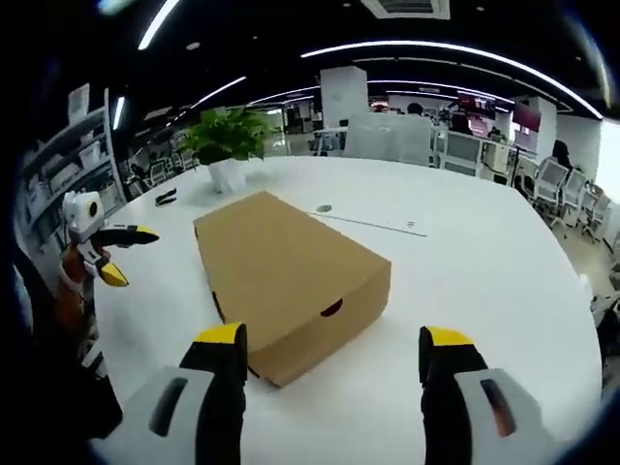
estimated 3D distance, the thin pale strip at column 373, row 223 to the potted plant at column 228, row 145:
54.5 cm
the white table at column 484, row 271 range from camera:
27.4 cm
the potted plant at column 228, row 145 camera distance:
59.4 cm
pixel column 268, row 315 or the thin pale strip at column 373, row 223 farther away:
the thin pale strip at column 373, row 223
